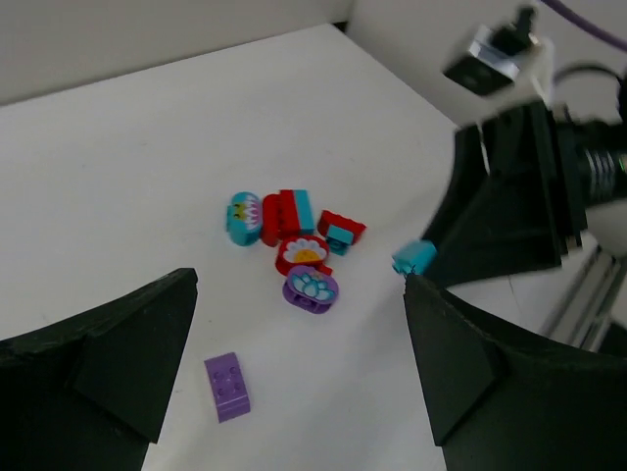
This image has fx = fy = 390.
Width across the purple brick seen at x=229, y=392, please.
3.0 centimeters
Determine the length of the purple brick seen at x=229, y=392.
5.9 centimeters
Work out how far the purple brick seen at x=229, y=392 is from the camera's viewpoint.
37.0 centimeters
